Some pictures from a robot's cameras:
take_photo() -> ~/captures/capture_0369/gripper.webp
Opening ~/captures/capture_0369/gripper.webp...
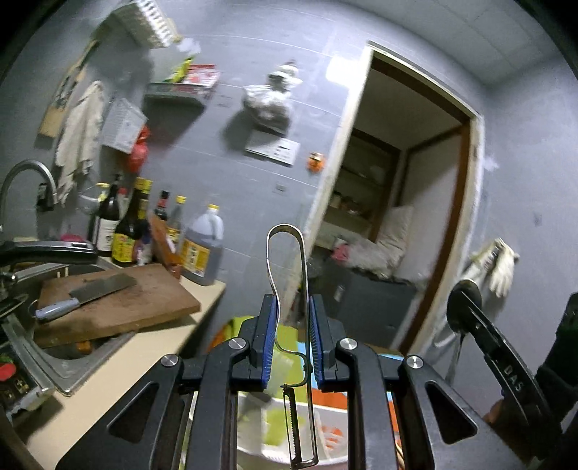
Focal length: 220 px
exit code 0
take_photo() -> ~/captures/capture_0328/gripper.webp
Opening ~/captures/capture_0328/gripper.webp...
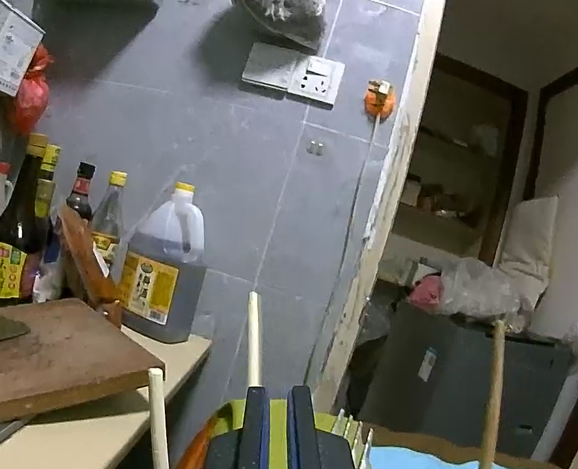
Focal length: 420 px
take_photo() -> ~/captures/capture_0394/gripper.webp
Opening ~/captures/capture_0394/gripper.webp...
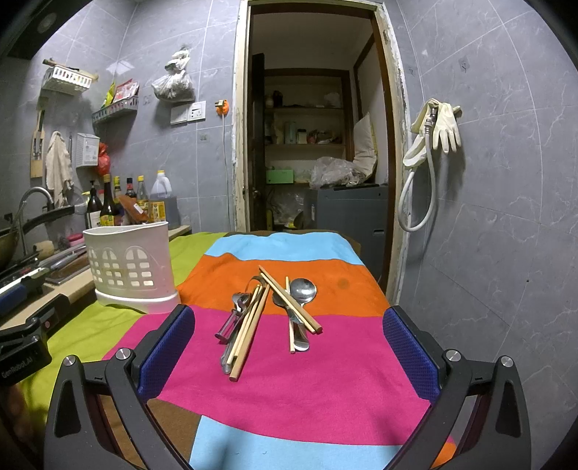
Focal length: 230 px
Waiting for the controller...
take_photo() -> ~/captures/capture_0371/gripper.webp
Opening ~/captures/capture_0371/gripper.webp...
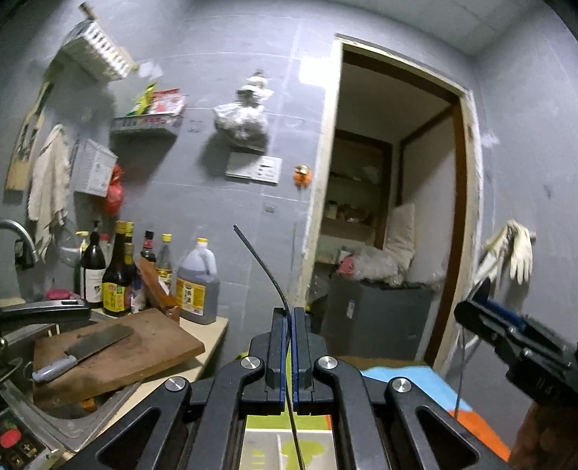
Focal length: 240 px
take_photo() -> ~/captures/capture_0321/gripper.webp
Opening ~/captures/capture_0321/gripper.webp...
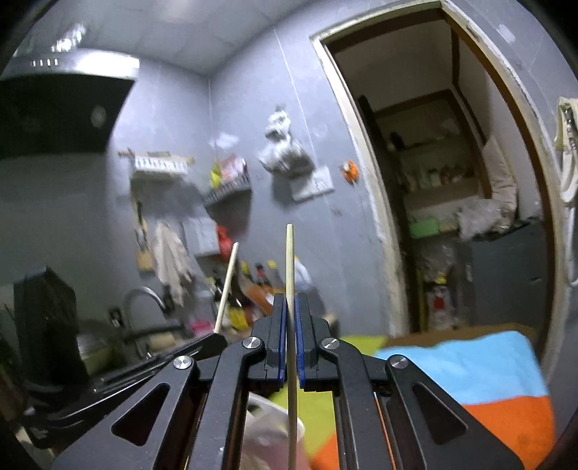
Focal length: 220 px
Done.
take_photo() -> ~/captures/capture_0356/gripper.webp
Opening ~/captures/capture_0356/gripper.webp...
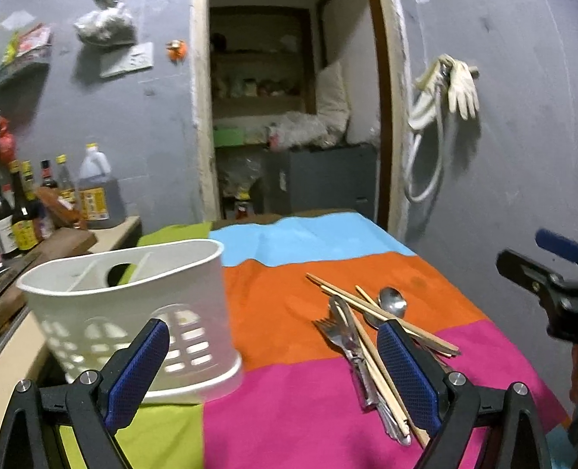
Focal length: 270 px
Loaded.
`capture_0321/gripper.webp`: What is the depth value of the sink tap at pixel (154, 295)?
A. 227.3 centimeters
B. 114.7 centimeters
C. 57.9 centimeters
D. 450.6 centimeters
C
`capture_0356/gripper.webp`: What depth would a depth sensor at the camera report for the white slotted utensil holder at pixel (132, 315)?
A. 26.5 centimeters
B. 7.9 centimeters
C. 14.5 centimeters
C
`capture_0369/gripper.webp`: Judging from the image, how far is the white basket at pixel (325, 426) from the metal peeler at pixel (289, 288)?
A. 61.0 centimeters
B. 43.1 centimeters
A
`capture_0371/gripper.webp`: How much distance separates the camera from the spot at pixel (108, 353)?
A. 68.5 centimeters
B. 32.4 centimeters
B
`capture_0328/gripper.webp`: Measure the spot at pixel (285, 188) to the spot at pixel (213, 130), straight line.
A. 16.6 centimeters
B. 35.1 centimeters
A
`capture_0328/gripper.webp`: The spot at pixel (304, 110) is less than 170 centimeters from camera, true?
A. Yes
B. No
A
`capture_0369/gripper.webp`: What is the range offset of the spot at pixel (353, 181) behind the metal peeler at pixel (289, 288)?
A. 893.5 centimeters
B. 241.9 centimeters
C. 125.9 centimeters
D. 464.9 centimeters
C
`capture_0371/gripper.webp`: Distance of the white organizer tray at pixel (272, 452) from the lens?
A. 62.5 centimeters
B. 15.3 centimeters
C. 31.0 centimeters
B
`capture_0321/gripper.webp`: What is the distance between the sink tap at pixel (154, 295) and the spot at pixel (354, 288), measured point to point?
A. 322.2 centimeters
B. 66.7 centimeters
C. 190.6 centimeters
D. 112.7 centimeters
B
